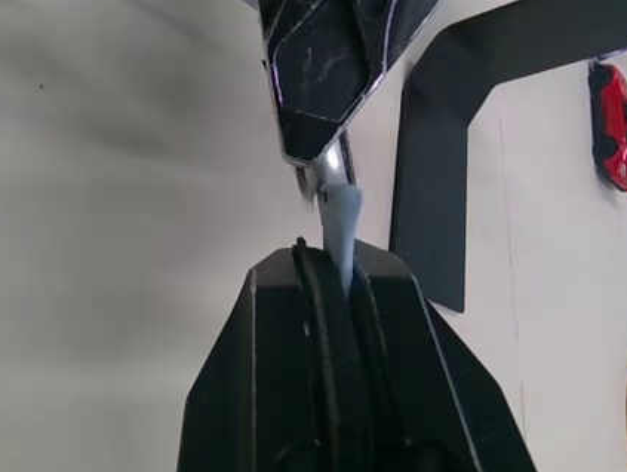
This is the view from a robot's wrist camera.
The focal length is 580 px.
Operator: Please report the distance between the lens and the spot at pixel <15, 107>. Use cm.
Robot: 13.1 cm
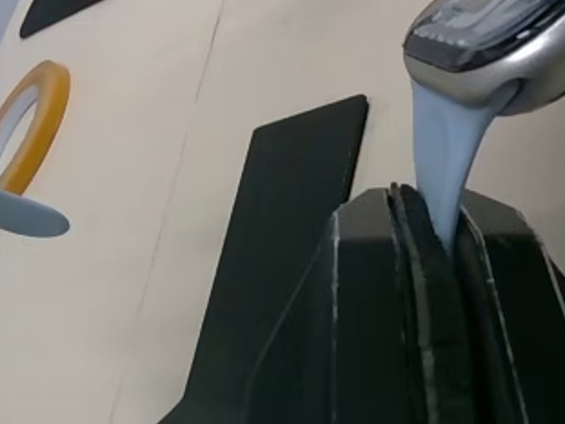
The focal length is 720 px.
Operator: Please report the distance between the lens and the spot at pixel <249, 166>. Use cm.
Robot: 28.3 cm
